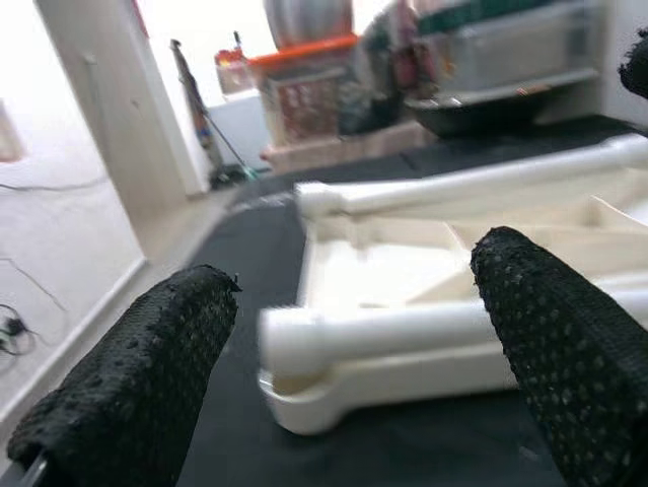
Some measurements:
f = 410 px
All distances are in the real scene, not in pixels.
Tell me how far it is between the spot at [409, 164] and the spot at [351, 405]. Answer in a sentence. The distance separating the spot at [409, 164] and the spot at [351, 405] is roughly 63.0cm.
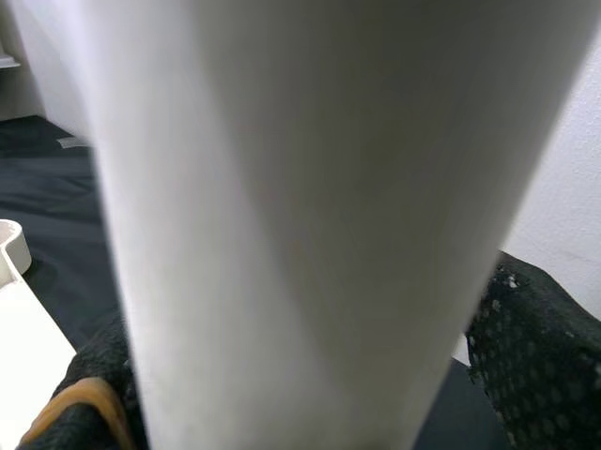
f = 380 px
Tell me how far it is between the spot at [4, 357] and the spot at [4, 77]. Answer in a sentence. The distance separating the spot at [4, 357] and the spot at [4, 77] is roughly 65.7cm.
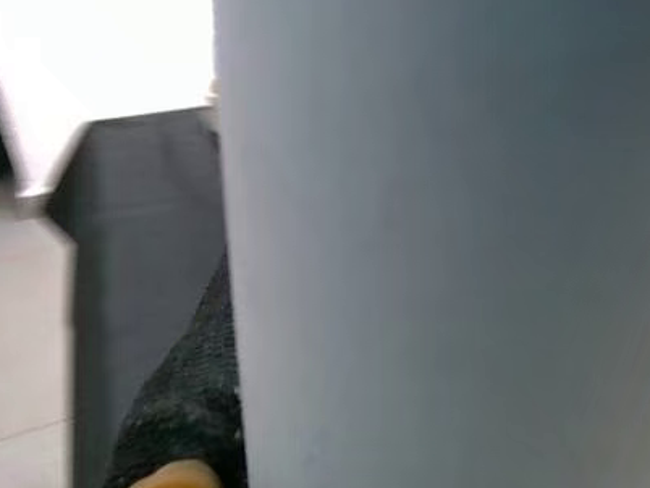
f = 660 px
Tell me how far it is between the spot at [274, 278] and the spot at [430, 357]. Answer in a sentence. The distance separating the spot at [274, 278] and the spot at [430, 357] is roughly 1.5cm.
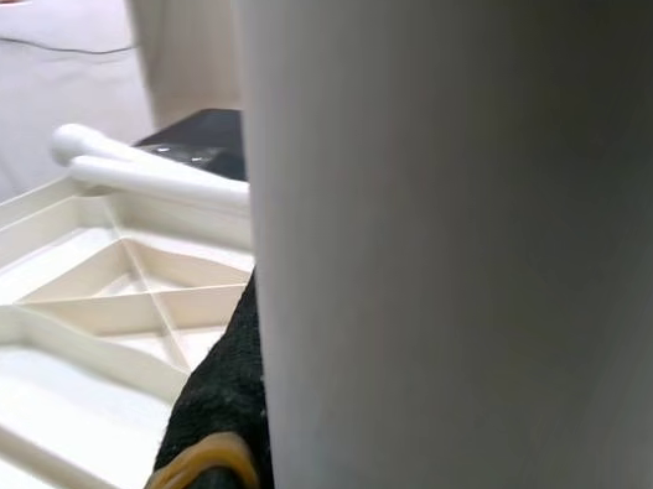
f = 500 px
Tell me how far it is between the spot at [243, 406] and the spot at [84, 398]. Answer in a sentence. The distance separating the spot at [243, 406] and the spot at [84, 398] is roughly 24.6cm.
